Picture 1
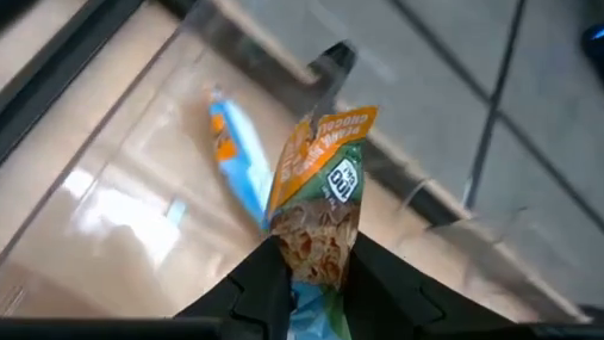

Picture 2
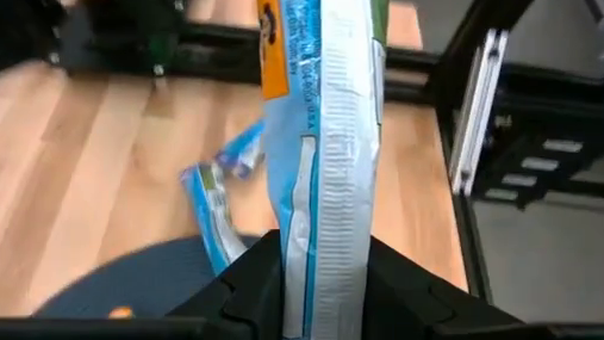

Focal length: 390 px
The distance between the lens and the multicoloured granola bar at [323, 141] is 8.3 cm.
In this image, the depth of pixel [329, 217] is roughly 8.4 cm.
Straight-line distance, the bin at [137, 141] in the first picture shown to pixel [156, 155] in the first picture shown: 1.5 cm.
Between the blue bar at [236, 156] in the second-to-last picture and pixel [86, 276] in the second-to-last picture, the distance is 11.7 cm.
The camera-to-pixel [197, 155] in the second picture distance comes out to 37.5 cm.
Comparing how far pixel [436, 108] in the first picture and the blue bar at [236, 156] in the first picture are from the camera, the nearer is the blue bar at [236, 156] in the first picture.
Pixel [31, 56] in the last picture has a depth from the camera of 20.3 cm.
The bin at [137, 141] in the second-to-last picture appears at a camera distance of 24.6 cm.
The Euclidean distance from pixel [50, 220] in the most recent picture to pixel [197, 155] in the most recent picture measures 14.0 cm.
